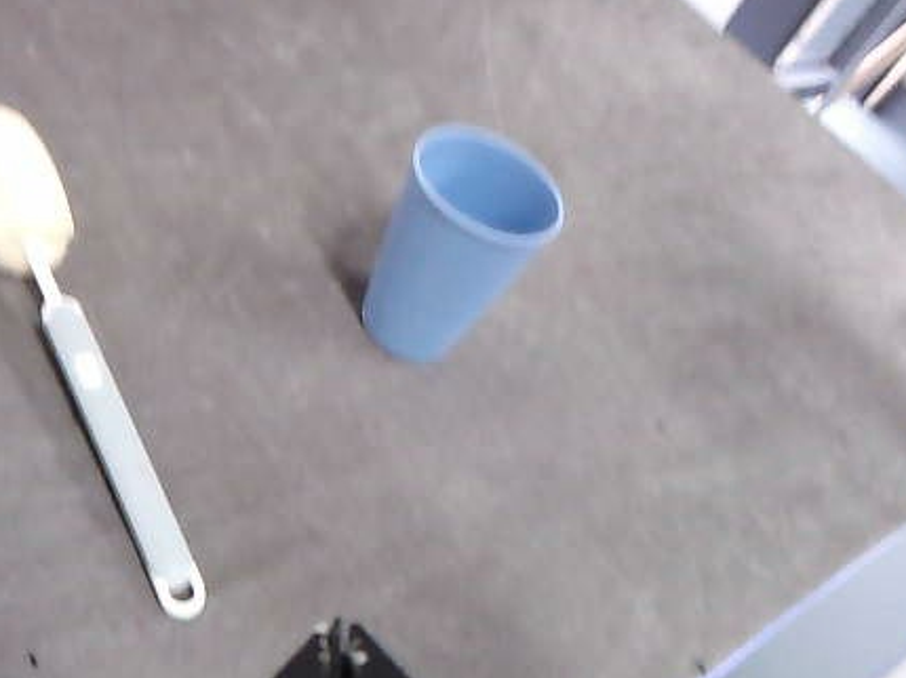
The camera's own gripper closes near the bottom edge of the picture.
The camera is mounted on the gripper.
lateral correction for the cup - right
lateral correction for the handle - left
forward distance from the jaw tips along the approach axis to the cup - 14.1 inches
